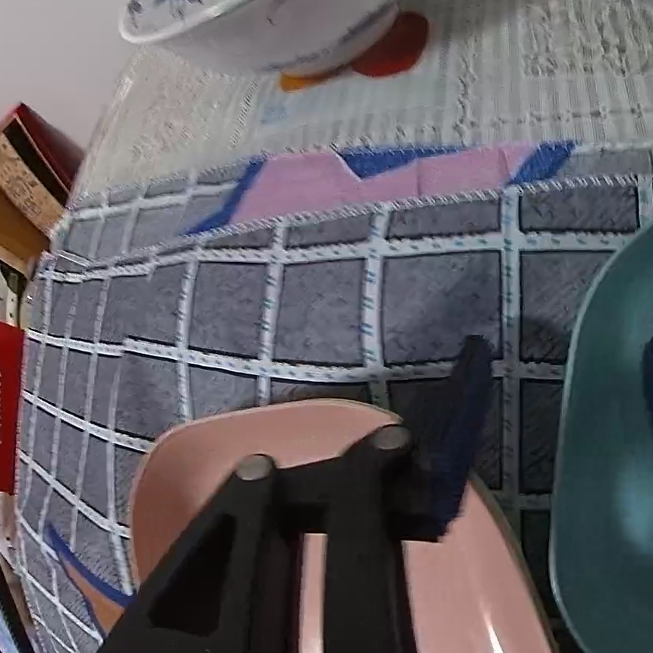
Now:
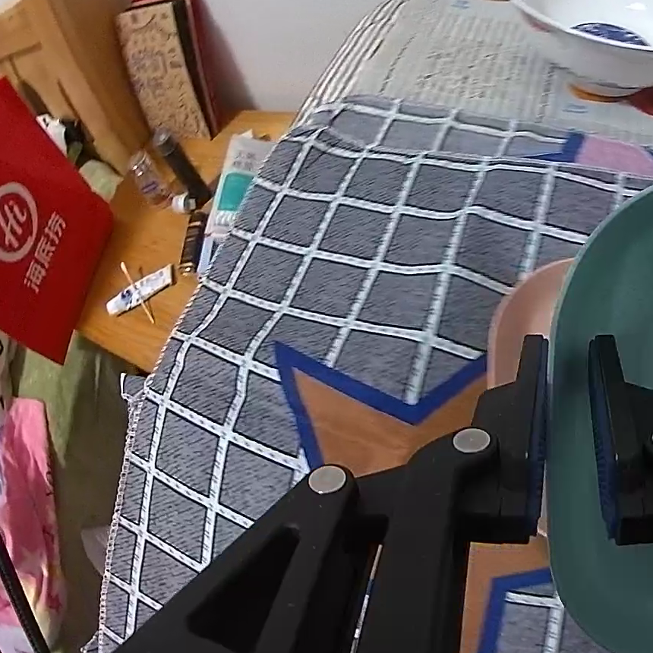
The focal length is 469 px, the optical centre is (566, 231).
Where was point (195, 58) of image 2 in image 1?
[47, 168]
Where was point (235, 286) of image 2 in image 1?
[32, 457]
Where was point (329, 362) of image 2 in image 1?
[72, 548]
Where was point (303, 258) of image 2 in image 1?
[56, 421]
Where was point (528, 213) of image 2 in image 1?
[172, 335]
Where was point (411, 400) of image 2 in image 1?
[128, 591]
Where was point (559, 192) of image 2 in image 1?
[201, 289]
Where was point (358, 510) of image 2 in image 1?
on the gripper
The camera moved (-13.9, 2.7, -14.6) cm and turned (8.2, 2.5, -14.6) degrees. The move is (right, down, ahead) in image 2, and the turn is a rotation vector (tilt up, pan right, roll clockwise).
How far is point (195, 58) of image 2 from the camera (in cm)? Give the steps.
Match in image 1: (47, 168)
Lens distortion: too large to triangulate
Estimated depth ≈ 42.4 cm
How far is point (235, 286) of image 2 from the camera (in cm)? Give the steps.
Match in image 1: (32, 457)
Lens distortion: too large to triangulate
Estimated depth ≈ 21.4 cm
